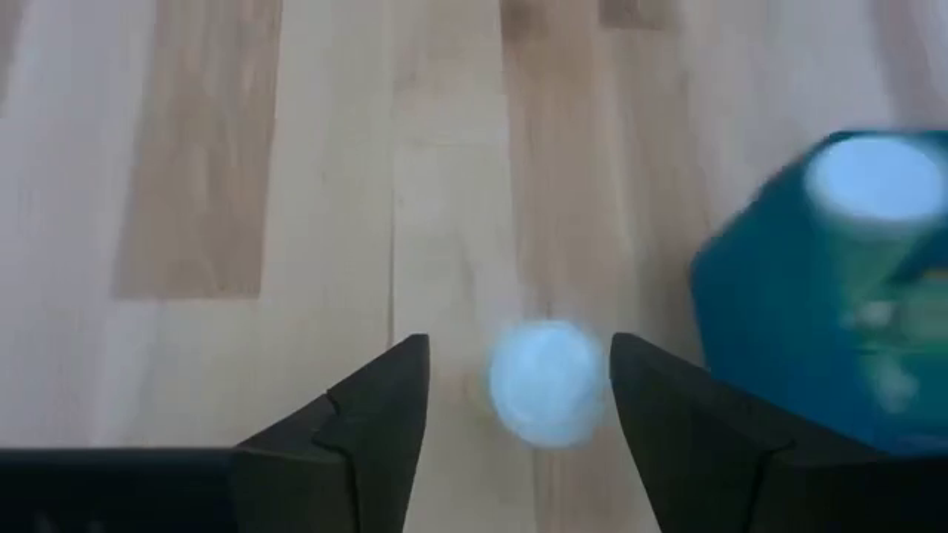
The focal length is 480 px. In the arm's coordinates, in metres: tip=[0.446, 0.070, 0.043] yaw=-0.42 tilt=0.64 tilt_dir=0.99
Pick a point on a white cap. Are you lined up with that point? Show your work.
White cap: pixel (548, 379)
Spot straight below the gripper: (524, 351)
Offset right in the image ≈ 0.003 m
Offset up in the image ≈ -0.006 m
Image right, in the arm's axes = (cos(yaw), sin(yaw)) = (cos(-0.42), sin(-0.42)) = (0.913, -0.408)
Image up, in the arm's axes = (-sin(yaw), cos(yaw)) = (0.408, 0.913)
Move = offset right × image right + offset up × image up = 0.003 × (0.913, -0.408) + (-0.006) × (0.408, 0.913) = (0.000, -0.007) m
Goal = tip + move = (0.446, 0.070) + (0.000, -0.007) = (0.446, 0.063) m
Distance to move = √(0.000² + (-0.007)²) = 0.007 m
Lined up (within 0.02 m)? 0.007 < 0.02, so yes
